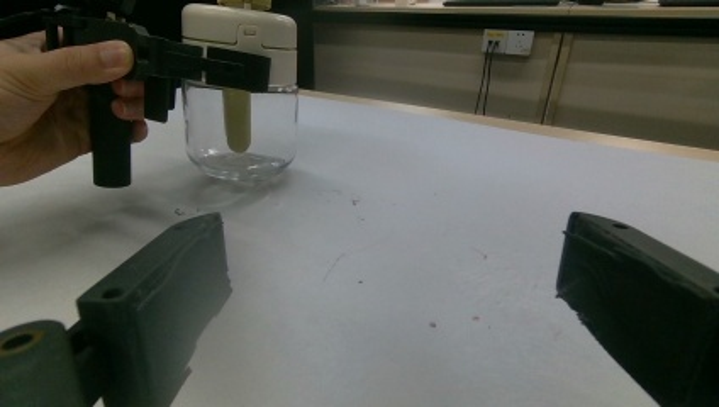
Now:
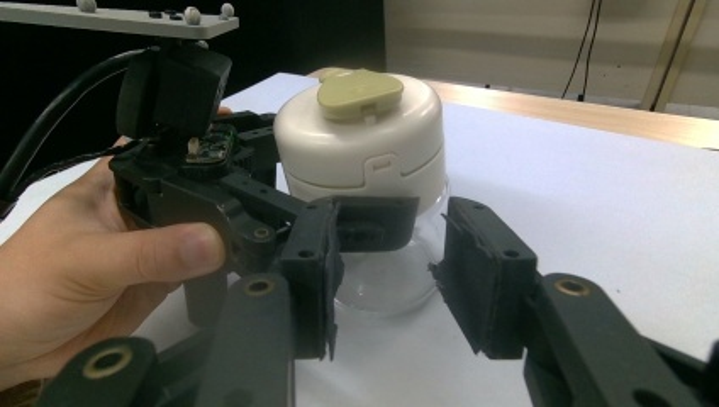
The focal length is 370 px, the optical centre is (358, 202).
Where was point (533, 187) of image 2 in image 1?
[395, 145]
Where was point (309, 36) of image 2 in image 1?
hidden
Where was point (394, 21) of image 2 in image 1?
[325, 63]
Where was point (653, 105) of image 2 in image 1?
hidden
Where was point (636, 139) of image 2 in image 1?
[475, 124]
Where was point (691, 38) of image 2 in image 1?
[556, 97]
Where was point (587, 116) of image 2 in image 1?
[452, 117]
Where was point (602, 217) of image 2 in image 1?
[437, 160]
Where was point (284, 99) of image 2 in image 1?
hidden
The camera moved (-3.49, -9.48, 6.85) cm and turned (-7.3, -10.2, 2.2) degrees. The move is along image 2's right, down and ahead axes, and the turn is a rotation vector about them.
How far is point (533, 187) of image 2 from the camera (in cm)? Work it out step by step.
In image 1: (395, 145)
Lens distortion: small
With the camera's turn undone = (395, 145) rotated by (7.3, 10.2, -2.2) degrees = (462, 90)
Shift in y = 90 - 187 = -97 px
Pixels from centre = 90 - 202 = -112 px
Depth = (focal length * move down - pixels from centre * move ahead) / shift = (370 * (-9.48) - (-112) * 6.85) / (-97) = (-3507.6 - (-767.2)) / (-97) = -2740.4 / (-97) = 28.3 cm
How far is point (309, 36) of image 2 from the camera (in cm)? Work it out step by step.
In image 1: hidden, so can't triangulate
Depth: about 103.2 cm
